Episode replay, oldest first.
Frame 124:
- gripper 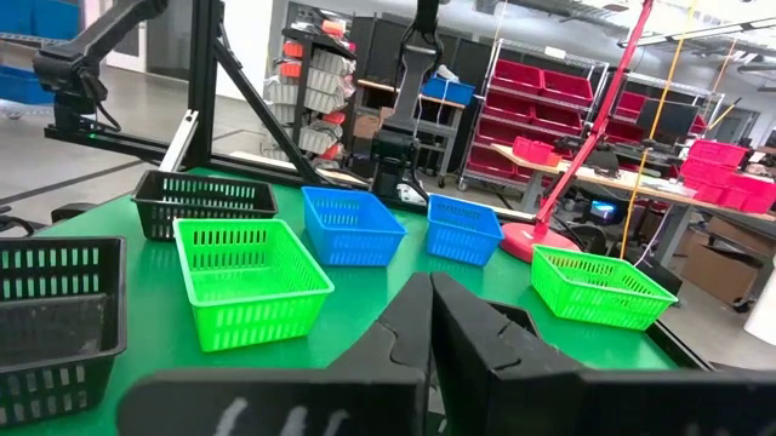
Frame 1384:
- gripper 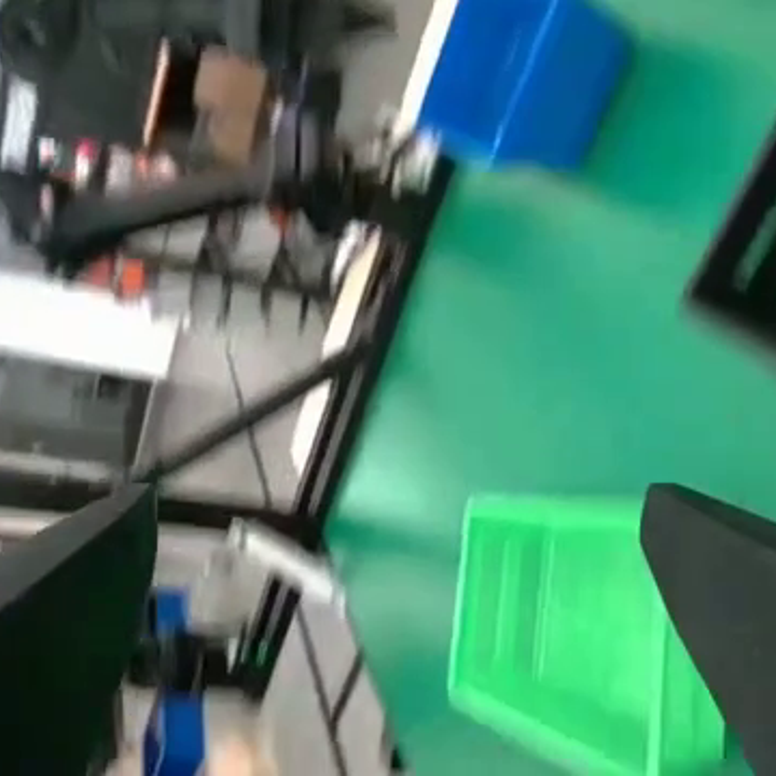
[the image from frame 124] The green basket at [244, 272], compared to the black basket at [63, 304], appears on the right side in the image.
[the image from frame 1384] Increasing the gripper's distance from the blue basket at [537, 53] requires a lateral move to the left.
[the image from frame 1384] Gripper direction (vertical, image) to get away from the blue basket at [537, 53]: down.
